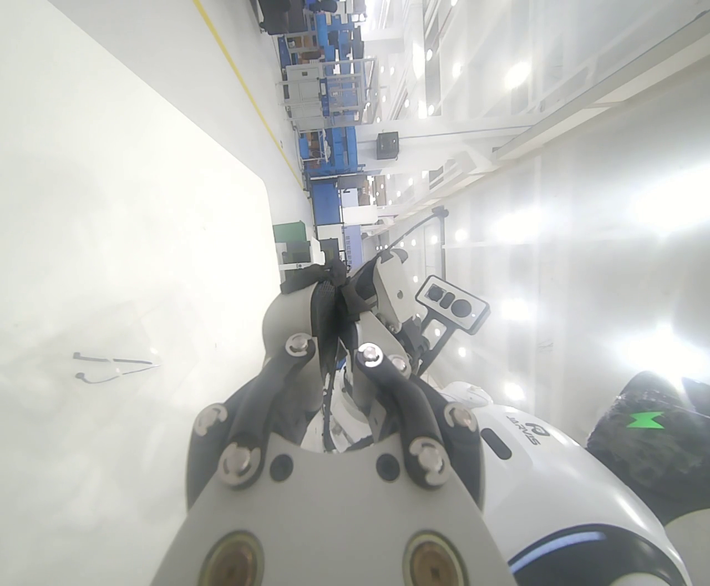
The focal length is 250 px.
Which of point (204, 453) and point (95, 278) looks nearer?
point (204, 453)

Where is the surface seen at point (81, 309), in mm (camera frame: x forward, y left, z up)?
(223, 234, -16)

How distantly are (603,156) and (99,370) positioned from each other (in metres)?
5.167

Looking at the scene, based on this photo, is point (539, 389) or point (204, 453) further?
point (539, 389)

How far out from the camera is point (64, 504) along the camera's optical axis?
194 mm

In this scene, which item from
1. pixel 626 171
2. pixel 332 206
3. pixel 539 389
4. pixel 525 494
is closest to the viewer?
pixel 525 494

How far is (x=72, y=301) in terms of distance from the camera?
217 millimetres

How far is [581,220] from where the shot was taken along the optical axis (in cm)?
354.4

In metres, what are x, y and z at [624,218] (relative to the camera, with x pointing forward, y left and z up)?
(3.130, -3.583, 0.920)

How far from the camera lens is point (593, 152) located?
3.392m

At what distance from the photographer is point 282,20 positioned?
133.09 inches

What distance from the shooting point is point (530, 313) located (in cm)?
423.5

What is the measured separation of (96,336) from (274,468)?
27.5 cm

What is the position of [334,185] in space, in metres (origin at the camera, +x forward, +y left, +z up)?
(5.943, 0.175, 2.550)

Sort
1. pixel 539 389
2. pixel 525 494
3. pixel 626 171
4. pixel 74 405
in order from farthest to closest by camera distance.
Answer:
pixel 539 389
pixel 626 171
pixel 525 494
pixel 74 405

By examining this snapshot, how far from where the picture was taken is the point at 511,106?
4151 millimetres

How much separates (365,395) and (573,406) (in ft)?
17.413

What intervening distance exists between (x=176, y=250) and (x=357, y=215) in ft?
20.842

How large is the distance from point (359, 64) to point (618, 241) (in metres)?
4.908

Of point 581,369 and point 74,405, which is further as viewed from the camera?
point 581,369

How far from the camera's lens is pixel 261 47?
3.396 metres

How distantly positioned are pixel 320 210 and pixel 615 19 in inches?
199.96

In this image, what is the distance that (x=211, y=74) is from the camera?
6.546 ft
